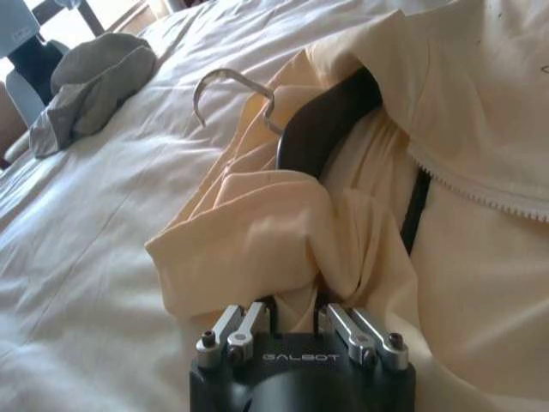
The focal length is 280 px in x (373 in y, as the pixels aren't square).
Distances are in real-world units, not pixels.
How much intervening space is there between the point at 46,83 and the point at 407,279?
1.53 meters

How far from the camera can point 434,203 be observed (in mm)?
192

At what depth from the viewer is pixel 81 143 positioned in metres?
0.73

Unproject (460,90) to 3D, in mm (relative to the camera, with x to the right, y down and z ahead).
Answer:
(144, -71, 219)

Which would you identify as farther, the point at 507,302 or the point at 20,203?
the point at 20,203

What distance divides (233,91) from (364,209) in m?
0.30

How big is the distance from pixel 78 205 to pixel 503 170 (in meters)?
0.56

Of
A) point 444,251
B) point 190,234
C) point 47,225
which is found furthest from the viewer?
point 47,225

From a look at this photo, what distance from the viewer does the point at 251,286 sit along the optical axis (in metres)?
0.18

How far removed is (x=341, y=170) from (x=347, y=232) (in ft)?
0.20

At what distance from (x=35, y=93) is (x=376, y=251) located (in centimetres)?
150.4

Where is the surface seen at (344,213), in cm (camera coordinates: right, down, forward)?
(4.6, 0.1, 19.3)

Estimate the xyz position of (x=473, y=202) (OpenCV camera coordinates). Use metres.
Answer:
(0.127, -0.004, 0.180)

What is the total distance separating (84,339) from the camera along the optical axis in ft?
0.95

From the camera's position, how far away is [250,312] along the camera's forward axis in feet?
0.51

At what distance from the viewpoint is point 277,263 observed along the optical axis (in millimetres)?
177

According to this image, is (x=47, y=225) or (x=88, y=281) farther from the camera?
(x=47, y=225)

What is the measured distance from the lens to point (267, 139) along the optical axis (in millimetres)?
270

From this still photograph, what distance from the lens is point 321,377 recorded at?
102mm

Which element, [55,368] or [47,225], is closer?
[55,368]

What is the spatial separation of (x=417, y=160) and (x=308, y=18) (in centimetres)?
30.7

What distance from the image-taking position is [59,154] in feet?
2.57

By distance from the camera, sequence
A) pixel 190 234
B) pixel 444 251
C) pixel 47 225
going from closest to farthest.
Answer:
pixel 444 251, pixel 190 234, pixel 47 225
